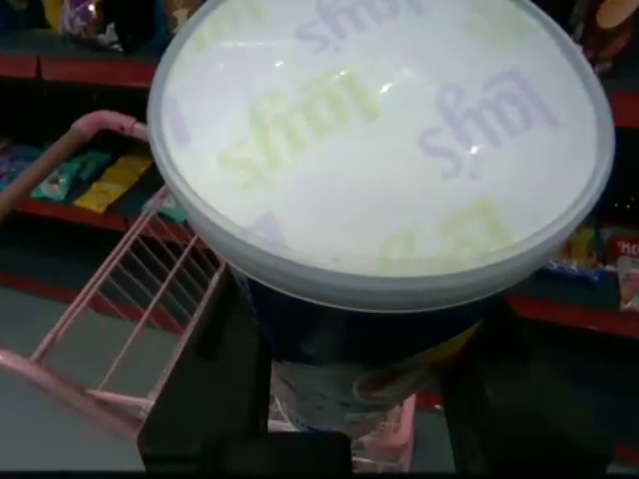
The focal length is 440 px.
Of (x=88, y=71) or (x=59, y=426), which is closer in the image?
(x=88, y=71)

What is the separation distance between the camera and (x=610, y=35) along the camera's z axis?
52.4cm

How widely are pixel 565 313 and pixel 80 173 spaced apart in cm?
120.9

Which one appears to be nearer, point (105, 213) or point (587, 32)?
point (587, 32)

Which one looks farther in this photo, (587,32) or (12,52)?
(12,52)

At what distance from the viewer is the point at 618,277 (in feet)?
2.675

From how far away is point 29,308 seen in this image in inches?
59.46

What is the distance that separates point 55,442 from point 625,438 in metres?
1.467

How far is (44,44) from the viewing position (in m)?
0.882

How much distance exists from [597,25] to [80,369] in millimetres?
1515

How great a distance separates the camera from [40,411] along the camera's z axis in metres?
1.241

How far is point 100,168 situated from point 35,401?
2.359 ft

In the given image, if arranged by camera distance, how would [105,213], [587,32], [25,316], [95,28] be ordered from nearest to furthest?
[587,32] < [95,28] < [105,213] < [25,316]

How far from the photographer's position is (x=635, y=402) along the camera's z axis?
3.465 ft

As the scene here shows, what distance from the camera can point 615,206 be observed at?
0.949m

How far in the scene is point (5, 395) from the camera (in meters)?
1.281

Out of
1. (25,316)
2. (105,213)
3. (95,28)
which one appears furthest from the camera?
(25,316)

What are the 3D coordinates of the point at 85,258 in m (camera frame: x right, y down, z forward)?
(-0.832, 0.071, 1.530)

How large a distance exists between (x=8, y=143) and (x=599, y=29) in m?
1.527

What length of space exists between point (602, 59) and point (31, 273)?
172.8 centimetres

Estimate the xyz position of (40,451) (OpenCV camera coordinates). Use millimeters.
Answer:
(-770, 586, 1169)

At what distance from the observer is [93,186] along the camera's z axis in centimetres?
114.4

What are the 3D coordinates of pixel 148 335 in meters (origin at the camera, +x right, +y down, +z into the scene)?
(-0.541, 0.308, 1.358)
